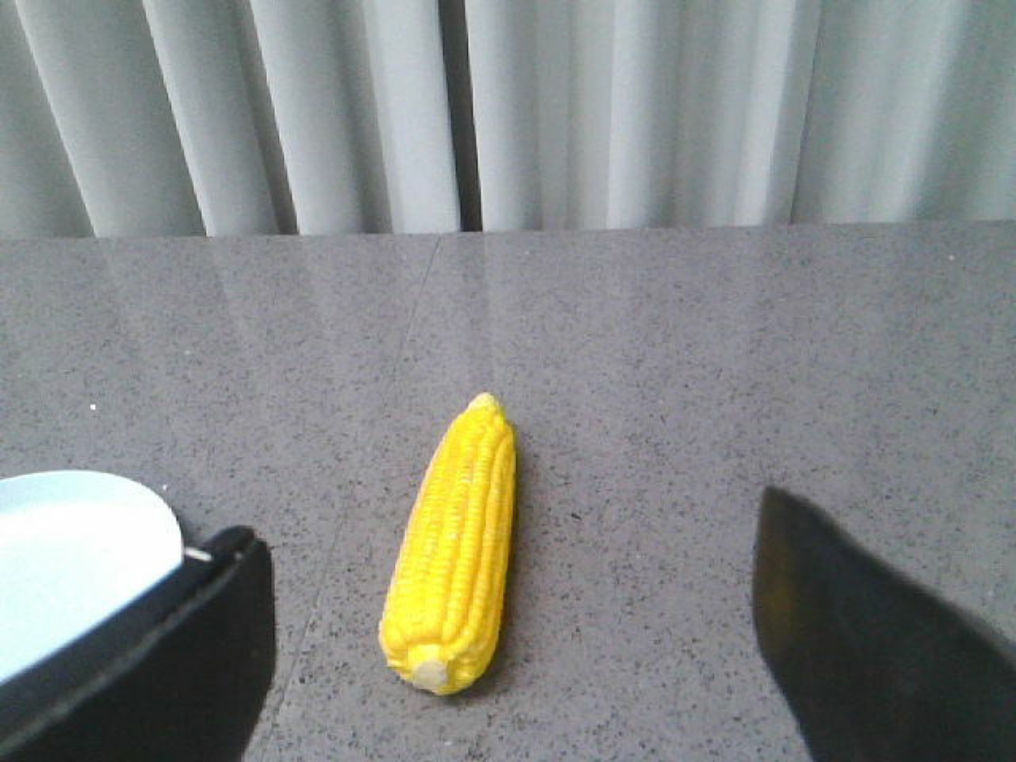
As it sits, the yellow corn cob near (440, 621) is 49 mm tall.
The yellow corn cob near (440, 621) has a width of 46 mm.
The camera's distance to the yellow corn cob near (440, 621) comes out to 307 mm.
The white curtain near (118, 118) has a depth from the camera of 698 mm.
